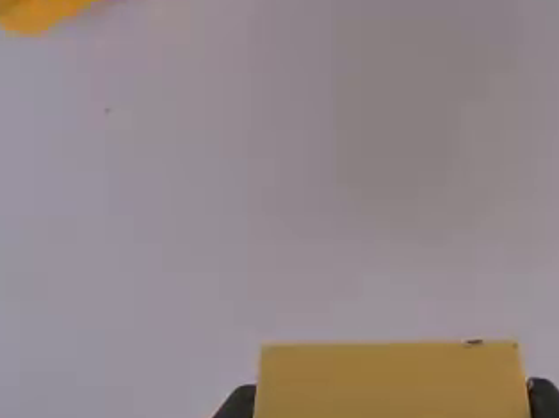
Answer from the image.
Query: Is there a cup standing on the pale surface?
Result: No, there isn't.
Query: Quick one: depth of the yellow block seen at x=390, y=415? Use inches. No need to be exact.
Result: roughly 3in
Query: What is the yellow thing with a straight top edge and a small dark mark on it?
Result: It looks like a flat-sided yellow block or box.
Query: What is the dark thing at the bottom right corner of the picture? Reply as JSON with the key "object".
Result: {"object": "black gripper finger"}
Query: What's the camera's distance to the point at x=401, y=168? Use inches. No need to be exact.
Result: roughly 6in
